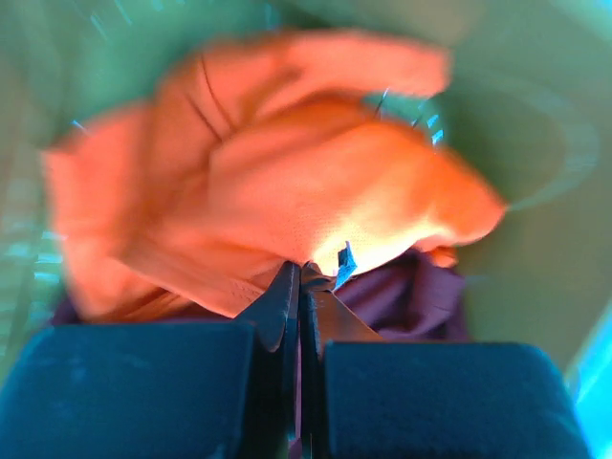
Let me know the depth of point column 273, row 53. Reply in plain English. Looking through the camera, point column 273, row 53 is about 17.7 cm away.
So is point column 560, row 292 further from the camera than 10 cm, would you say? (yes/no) Yes
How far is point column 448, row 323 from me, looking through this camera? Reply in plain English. The depth of point column 448, row 323 is 23.2 cm.
